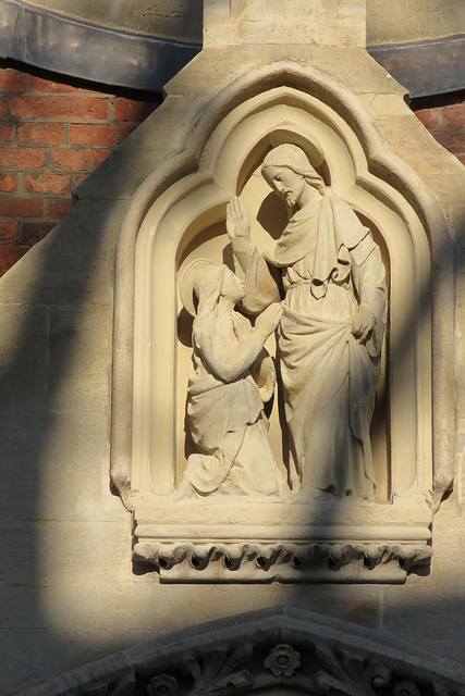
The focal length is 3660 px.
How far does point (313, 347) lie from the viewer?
14.4 m

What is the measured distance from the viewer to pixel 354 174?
49.3ft

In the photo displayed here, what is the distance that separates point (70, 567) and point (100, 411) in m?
0.69

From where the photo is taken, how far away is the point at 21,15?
1781 centimetres

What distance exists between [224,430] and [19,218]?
3.36 m

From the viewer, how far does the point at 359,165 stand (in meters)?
14.9

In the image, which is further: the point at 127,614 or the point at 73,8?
the point at 73,8

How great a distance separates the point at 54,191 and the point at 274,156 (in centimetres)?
257

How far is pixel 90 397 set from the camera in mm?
14312

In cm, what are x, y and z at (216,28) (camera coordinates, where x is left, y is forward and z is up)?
(7, 1522, 133)

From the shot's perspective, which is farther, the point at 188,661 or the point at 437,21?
the point at 437,21

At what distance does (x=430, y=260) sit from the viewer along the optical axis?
14578 millimetres

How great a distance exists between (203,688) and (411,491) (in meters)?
1.25

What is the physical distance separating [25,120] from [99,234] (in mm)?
3042

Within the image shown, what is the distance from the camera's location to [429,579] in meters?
13.9

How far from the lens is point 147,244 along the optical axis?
1463 centimetres

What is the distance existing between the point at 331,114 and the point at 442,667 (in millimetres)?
2709

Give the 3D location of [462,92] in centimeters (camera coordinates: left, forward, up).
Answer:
(-112, 1778, 124)

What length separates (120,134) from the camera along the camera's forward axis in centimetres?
1766

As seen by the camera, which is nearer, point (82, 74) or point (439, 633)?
point (439, 633)

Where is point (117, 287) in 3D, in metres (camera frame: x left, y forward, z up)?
(0.46, 14.45, 0.24)
